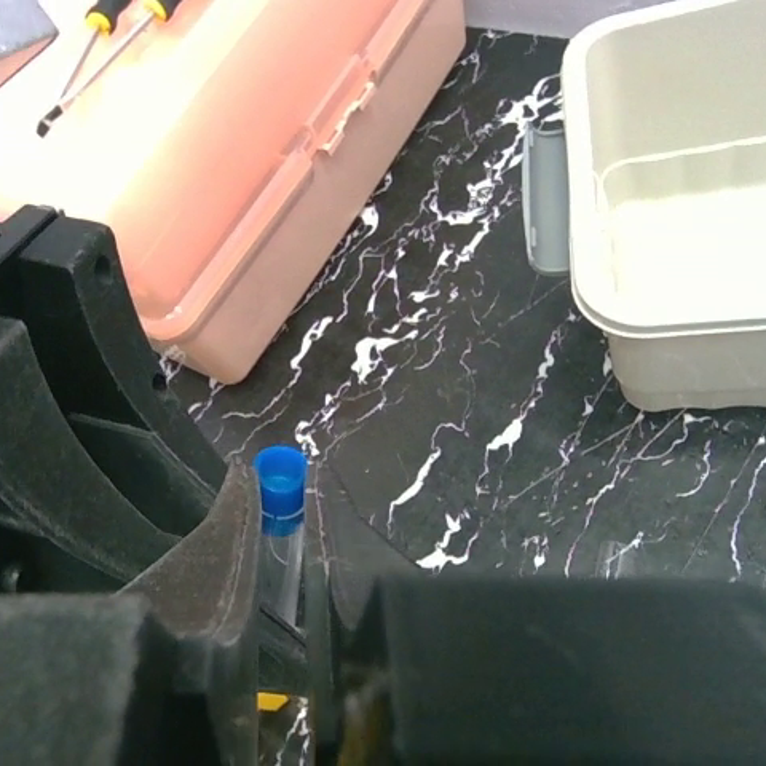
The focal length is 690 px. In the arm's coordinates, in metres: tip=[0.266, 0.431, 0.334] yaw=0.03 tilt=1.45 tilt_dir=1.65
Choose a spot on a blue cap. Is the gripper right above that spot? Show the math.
Blue cap: at (280, 461)
Spot straight below the gripper: (495, 690)
Offset right in the image ~ 0.004 m
Offset up in the image ~ 0.001 m
Image right, in the arm's axes = (cos(yaw), sin(yaw)) = (cos(0.03), sin(0.03)) = (1.000, 0.030)
Image up, in the arm's axes = (-sin(yaw), cos(yaw)) = (-0.030, 1.000)
Move = offset right * image right + offset up * image up = 0.004 * (1.000, 0.030) + 0.001 * (-0.030, 1.000) = (0.004, 0.001) m
New position = tip + move = (0.266, 0.431) + (0.004, 0.001) = (0.270, 0.432) m
Length of the move = sqrt(0.004**2 + 0.001**2) = 0.004 m
Lined up (within 0.02 m)? 0.004 < 0.02, so yes
